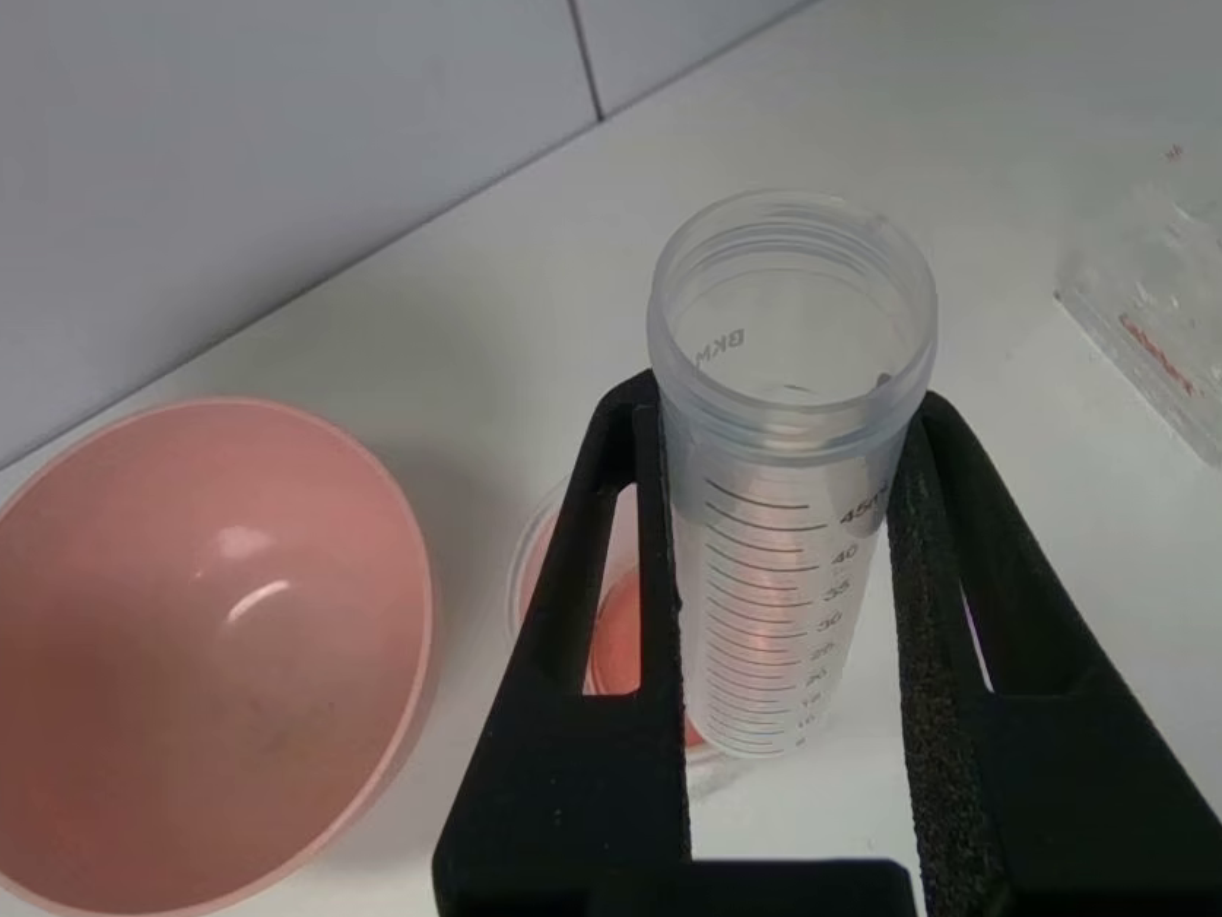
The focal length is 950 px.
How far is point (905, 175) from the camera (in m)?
0.39
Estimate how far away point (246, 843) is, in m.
0.29
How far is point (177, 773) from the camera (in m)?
0.31
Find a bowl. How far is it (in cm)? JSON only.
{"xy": [180, 647], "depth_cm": 33.2}
